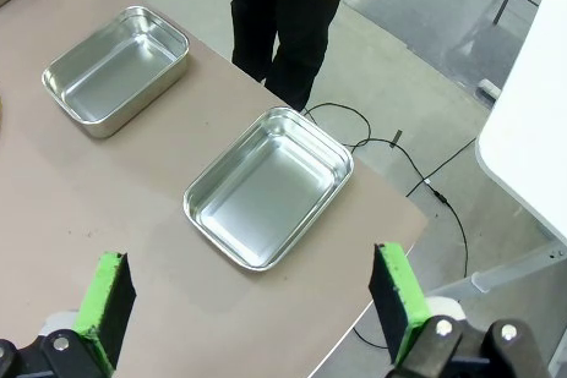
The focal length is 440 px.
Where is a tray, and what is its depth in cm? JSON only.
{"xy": [256, 201], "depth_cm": 53.7}
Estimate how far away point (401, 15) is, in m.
1.923
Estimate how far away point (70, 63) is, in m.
0.589
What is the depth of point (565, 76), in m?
0.658
